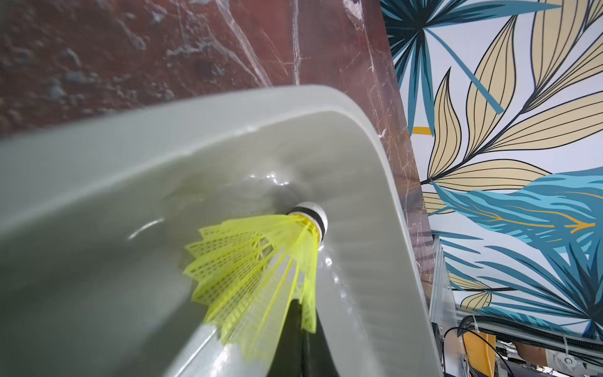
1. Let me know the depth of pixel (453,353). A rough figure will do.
Somewhere near 561 mm.
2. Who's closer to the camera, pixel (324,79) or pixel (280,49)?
Pixel (280,49) is closer.
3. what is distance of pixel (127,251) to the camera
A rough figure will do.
It's about 76 mm away.
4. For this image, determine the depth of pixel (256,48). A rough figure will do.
Estimated at 135 mm.
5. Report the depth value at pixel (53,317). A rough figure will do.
It's about 62 mm away.
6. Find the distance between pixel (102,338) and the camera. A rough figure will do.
Estimated at 69 mm.
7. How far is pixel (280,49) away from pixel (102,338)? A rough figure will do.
About 171 mm.
